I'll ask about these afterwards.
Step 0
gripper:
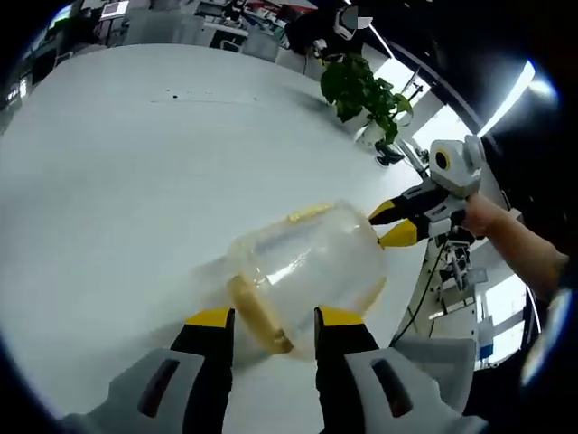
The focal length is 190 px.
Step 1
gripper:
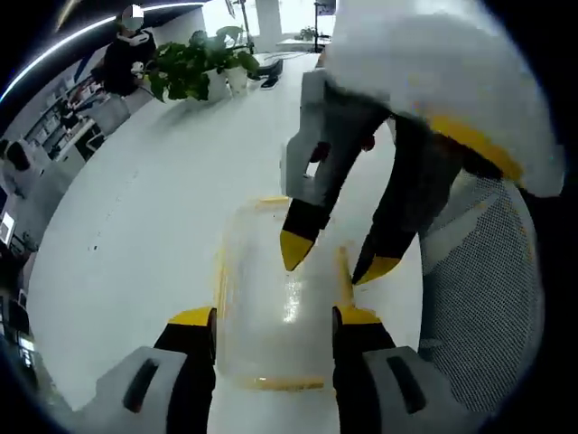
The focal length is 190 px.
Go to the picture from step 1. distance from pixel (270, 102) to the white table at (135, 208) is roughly 17.8 in
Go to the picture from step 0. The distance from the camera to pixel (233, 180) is 9.6 in.
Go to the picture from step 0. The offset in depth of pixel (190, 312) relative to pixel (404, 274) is -8.8 in.
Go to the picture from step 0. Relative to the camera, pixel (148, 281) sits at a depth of 5.2 in.
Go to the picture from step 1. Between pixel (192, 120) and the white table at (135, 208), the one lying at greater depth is pixel (192, 120).
